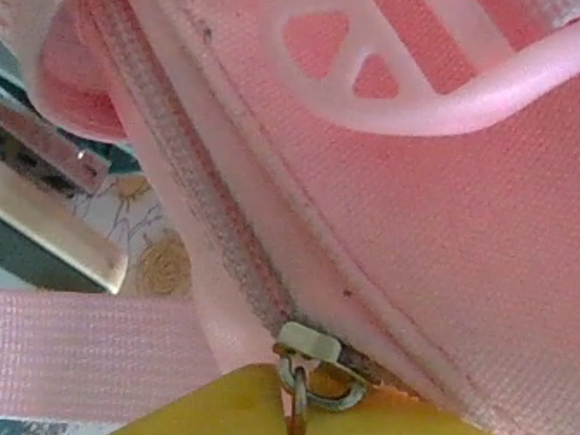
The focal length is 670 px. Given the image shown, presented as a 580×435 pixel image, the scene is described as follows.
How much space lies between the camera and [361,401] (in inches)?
3.19

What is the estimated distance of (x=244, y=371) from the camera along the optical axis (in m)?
0.089

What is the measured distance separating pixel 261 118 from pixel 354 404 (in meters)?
0.037

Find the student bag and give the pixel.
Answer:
(551, 309)

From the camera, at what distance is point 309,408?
0.260 feet

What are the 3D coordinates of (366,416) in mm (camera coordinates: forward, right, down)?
(78, 9, 22)

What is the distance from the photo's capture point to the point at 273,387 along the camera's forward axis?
86 mm

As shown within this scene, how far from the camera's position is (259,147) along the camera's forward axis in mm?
87

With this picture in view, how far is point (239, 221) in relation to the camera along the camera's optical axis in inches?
3.48

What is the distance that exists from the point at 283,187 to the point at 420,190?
0.057 feet

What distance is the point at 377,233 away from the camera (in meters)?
0.085

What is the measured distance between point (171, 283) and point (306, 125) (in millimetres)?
174

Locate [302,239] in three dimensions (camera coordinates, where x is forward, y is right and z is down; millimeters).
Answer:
(86, 2, 3)

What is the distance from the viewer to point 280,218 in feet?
0.286

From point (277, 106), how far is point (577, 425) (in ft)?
0.172
